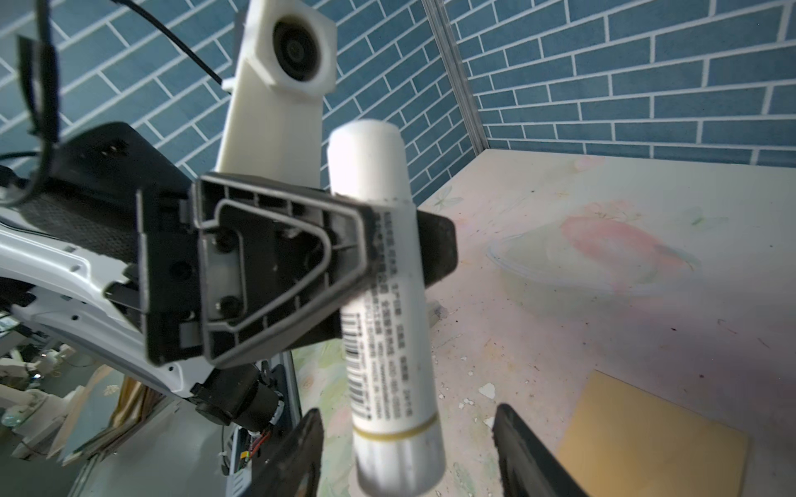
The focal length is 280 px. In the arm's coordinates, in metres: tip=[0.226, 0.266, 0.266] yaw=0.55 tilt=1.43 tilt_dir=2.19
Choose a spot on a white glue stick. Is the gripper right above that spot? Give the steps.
White glue stick: at (388, 357)
Where the gripper would land: (401, 420)
Offset right in the picture ≈ 0.012 m (as if seen from straight overhead; perspective puts the point's pixel left of the landing spot)
Offset up in the picture ≈ 0.000 m
Picture right, in the arm's axes = (cos(yaw), sin(yaw)) = (cos(0.55), sin(0.55)) = (0.853, 0.523)
Picture up, in the arm's axes = (-sin(yaw), cos(yaw)) = (-0.523, 0.853)
Move = offset right × picture right + offset up × picture up = 0.012 × (0.853, 0.523) + 0.000 × (-0.523, 0.853) = (0.010, 0.006) m
Goal = tip + move = (0.226, 0.266) + (0.010, 0.006) = (0.236, 0.272) m
Distance to move = √(0.010² + 0.006²) = 0.012 m
Lined up (within 0.02 m)? 0.012 < 0.02, so yes
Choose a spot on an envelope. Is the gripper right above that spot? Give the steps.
Envelope: at (646, 434)
Where the gripper would land: (401, 420)
Offset right in the picture ≈ 0.118 m
Offset up in the picture ≈ 0.070 m (as if seen from straight overhead; perspective puts the point's pixel below the landing spot)
Picture right, in the arm's axes = (cos(yaw), sin(yaw)) = (cos(0.55), sin(0.55)) = (0.853, 0.523)
Picture up, in the arm's axes = (-sin(yaw), cos(yaw)) = (-0.523, 0.853)
Move = offset right × picture right + offset up × picture up = 0.118 × (0.853, 0.523) + 0.070 × (-0.523, 0.853) = (0.064, 0.121) m
Goal = tip + move = (0.226, 0.266) + (0.064, 0.121) = (0.290, 0.387) m
Distance to move = √(0.064² + 0.121²) = 0.137 m
Lined up (within 0.02 m)? 0.137 ≥ 0.02, so no
